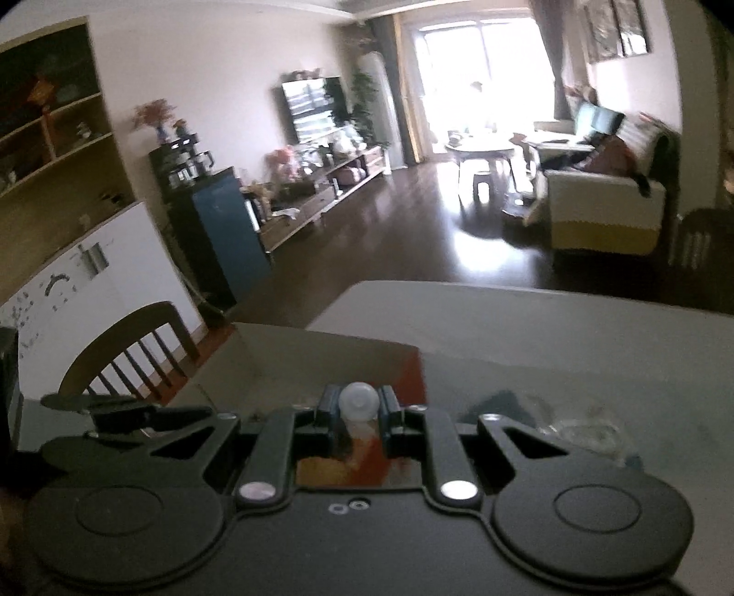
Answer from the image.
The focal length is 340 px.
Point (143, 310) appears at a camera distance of 0.812 m.
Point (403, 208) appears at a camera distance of 3.156 m.
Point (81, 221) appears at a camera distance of 1.422 m.
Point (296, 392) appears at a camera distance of 0.474 m.
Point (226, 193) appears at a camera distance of 2.054 m.
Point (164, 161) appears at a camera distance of 1.832 m.
